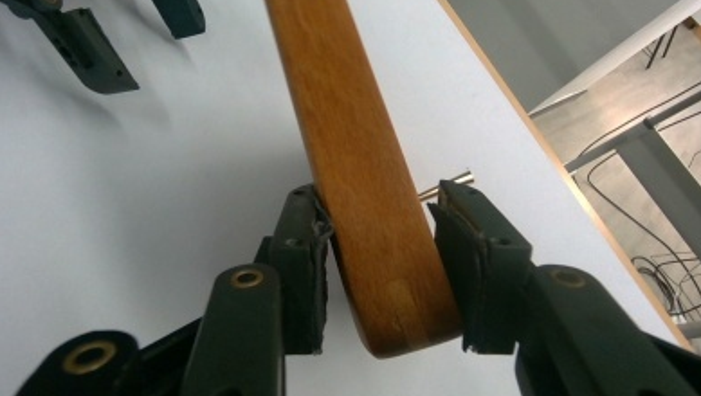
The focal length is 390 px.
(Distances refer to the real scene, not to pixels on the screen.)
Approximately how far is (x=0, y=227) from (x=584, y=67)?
1813 millimetres

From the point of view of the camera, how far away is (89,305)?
0.535ft

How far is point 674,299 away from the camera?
180.4 centimetres

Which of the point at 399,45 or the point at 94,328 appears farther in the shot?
the point at 399,45

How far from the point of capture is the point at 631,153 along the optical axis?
1529mm

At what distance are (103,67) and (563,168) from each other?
1.493 ft

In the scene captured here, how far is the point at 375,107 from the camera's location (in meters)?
0.100

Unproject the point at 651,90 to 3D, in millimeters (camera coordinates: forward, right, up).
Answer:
(3202, 2482, 886)

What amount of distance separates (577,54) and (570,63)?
0.041 meters

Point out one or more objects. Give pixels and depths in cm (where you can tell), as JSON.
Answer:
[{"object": "block", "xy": [355, 157], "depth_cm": 9.4}, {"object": "pin", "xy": [464, 179]}]

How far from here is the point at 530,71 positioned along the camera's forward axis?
5.503ft

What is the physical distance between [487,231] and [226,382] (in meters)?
0.056

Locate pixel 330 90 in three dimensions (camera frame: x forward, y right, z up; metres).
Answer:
(0.101, -0.005, 0.028)

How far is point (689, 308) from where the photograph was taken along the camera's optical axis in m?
1.856

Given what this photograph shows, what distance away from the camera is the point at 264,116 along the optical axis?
25.1 cm

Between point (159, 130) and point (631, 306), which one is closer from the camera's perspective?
point (159, 130)

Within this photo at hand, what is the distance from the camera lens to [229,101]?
9.54 inches

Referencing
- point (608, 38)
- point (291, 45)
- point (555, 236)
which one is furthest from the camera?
point (608, 38)
